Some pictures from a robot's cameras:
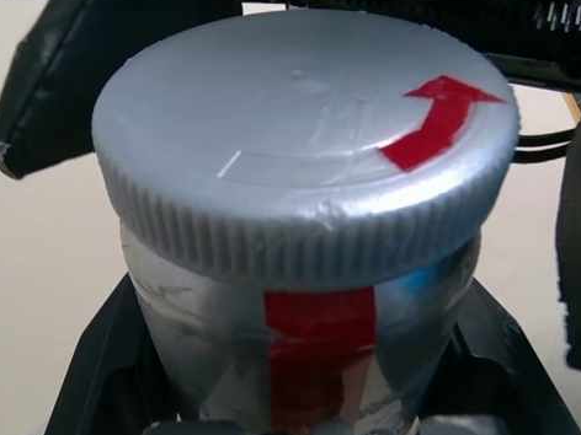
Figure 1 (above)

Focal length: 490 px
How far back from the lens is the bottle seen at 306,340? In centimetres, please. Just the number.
6.5
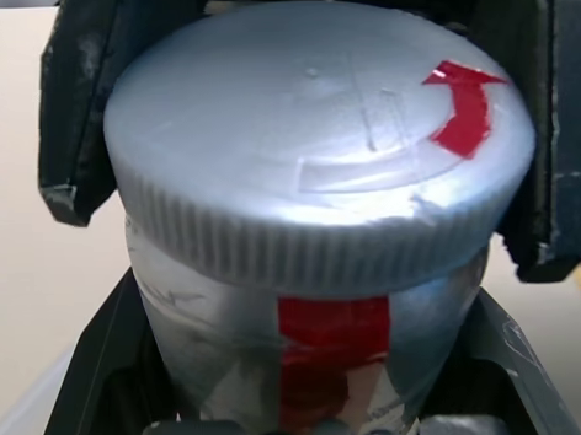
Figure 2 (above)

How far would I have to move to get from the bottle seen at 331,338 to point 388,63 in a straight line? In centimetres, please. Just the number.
4.3
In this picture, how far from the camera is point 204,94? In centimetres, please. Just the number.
7.1
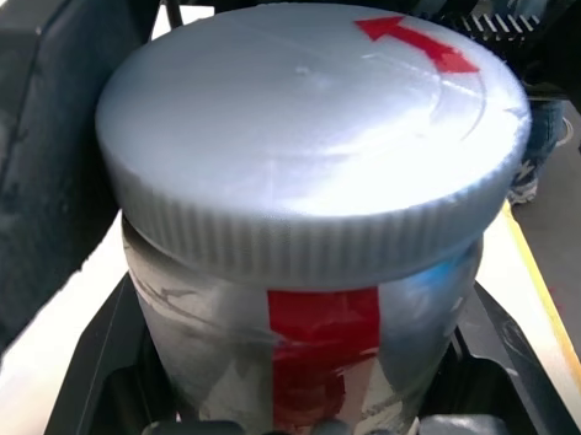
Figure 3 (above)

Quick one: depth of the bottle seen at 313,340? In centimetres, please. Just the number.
6.6
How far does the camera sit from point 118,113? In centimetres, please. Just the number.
6.7
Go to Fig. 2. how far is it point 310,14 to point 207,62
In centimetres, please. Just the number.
2.4
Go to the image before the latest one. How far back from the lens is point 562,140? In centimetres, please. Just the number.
6.8
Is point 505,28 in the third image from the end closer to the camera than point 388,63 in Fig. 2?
nope
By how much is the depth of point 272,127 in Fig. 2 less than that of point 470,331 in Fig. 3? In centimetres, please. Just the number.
2.6
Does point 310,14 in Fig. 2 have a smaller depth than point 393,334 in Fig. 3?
nope
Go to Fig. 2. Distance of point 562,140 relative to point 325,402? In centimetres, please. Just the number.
5.2
